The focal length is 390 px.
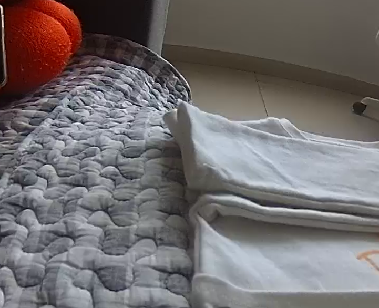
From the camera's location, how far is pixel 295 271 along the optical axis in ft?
0.67

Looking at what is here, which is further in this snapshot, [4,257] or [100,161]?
[100,161]

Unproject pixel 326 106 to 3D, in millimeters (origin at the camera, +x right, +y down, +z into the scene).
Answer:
(661, -248, 1832)

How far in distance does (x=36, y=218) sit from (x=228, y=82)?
5.726 ft

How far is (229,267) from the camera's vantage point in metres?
0.19

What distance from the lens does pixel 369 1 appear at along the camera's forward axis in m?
1.90

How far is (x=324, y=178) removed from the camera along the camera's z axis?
282 mm

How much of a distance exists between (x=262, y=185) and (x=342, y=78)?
2.08 m

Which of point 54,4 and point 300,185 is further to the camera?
point 54,4

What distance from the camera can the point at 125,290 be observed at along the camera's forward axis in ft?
0.59

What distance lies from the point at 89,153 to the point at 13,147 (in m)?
0.09

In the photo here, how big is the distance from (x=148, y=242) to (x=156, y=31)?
0.50 m

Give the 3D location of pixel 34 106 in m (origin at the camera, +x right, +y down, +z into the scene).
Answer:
(-0.160, -0.054, 0.386)

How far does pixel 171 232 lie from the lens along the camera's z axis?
21.8 cm

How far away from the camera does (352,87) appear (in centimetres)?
211.0

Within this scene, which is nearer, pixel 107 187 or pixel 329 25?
pixel 107 187

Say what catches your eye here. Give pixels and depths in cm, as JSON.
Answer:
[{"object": "quilted bed cover", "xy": [22, 222], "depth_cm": 21.7}]

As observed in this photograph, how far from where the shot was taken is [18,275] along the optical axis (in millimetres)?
180
